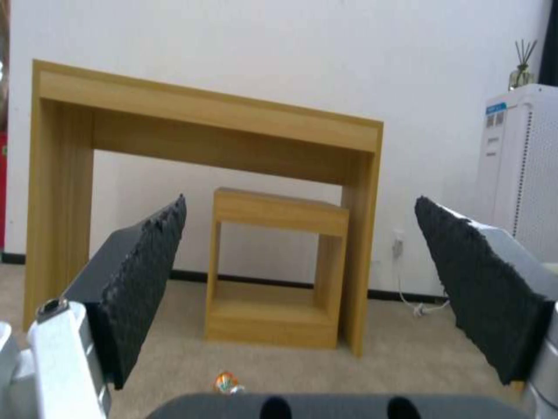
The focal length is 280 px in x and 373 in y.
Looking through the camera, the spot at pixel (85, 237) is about 139 cm away.
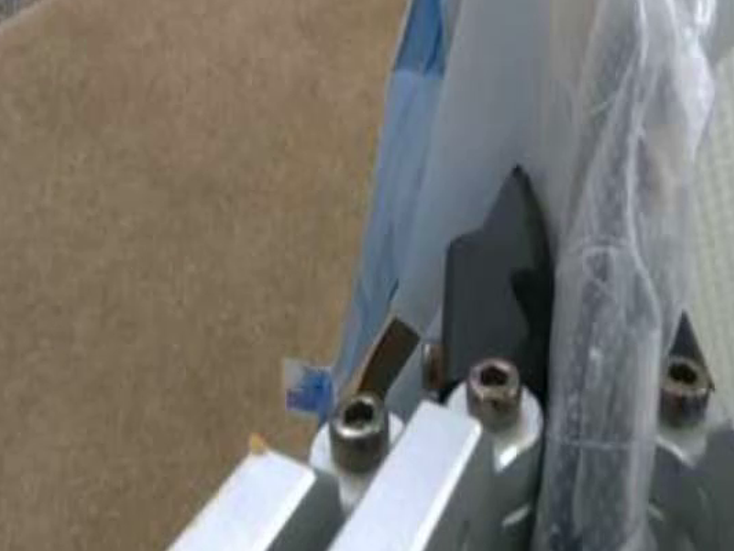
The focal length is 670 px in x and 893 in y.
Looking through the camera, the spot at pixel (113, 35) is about 61 cm away.
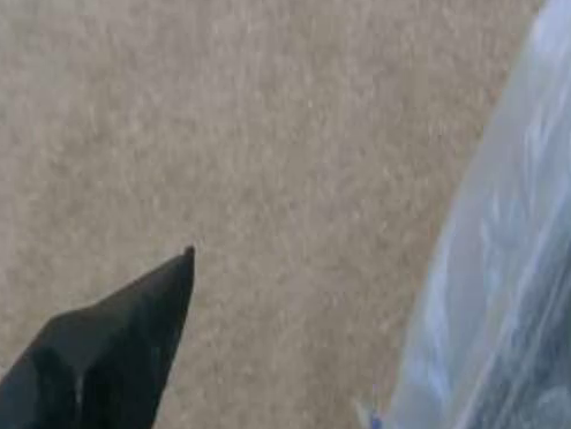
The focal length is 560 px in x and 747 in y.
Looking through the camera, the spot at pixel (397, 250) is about 35 cm away.
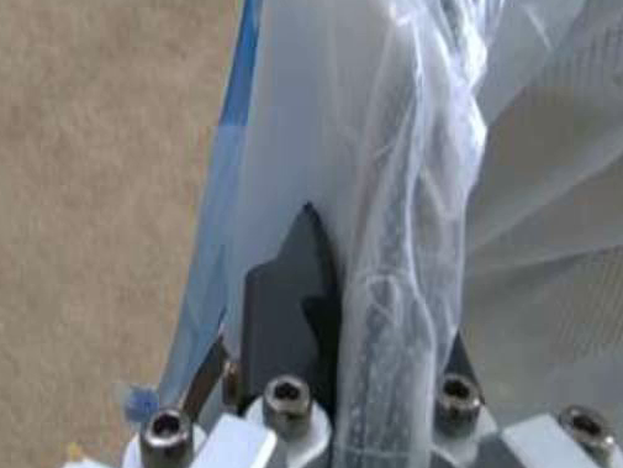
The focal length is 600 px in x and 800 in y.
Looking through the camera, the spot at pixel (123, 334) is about 58 cm away.
